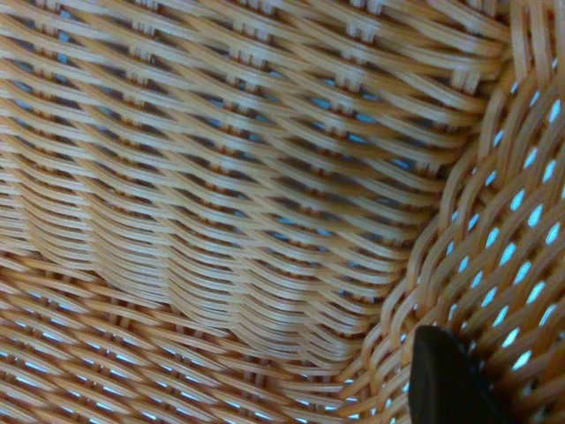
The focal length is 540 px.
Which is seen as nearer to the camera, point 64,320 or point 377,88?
point 377,88

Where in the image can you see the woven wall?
(494,247)

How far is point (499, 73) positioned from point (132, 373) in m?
0.160

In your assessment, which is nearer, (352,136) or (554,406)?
(554,406)

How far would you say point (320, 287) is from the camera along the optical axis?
17.2 centimetres

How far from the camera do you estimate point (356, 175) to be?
0.495 feet

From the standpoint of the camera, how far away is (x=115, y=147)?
0.537 feet

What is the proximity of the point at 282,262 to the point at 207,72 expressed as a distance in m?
0.061

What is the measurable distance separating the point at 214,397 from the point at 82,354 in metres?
0.054

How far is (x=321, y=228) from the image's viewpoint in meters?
0.160

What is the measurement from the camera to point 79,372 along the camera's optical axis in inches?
8.03

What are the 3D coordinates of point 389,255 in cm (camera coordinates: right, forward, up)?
(3.3, 16.1, -1.2)

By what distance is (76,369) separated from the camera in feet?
0.670

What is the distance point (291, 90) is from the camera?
0.143 metres

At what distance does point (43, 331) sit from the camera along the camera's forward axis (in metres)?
0.206

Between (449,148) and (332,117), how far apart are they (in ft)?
0.106

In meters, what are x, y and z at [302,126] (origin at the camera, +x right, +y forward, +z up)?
(0.007, 0.147, 0.025)

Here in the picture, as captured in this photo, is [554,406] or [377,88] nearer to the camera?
[554,406]
